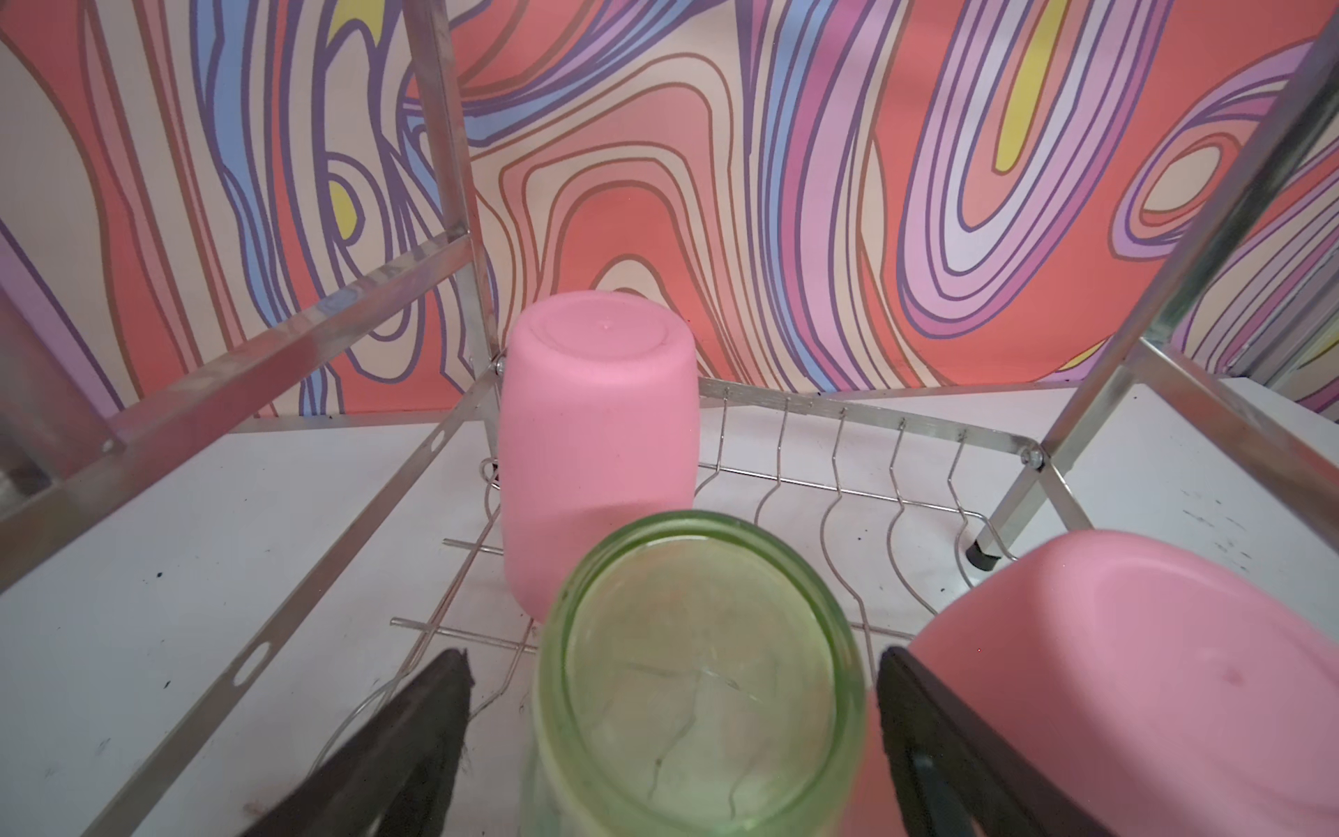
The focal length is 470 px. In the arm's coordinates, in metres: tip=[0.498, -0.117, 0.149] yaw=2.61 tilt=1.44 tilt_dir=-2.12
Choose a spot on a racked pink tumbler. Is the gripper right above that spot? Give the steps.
Racked pink tumbler: pixel (597, 434)
Where the gripper would land: (669, 682)
Error right in the picture ≈ -0.022 m
Error up in the picture ≈ 0.058 m
Picture right, in the arm's axes = (cos(yaw), sin(yaw)) = (cos(2.61), sin(2.61)) = (-0.862, 0.507)
Picture up, in the arm's axes = (-sin(yaw), cos(yaw)) = (-0.507, -0.862)
Move = error right × picture right + error up × picture up = -0.022 × (-0.862, 0.507) + 0.058 × (-0.507, -0.862) = (-0.010, -0.061) m
New position = tip + move = (0.498, -0.117) + (-0.010, -0.061) = (0.488, -0.178) m
Distance to move = √((-0.010)² + (-0.061)²) = 0.062 m
Lined up (within 0.02 m)? 0.062 ≥ 0.02, so no
